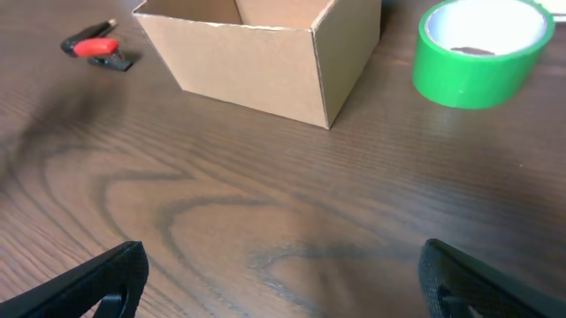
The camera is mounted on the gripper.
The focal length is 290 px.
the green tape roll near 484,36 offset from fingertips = 0.185 m to the right, 0.064 m up, 0.212 m forward
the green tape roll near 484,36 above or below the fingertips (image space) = above
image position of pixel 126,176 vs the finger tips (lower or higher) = higher
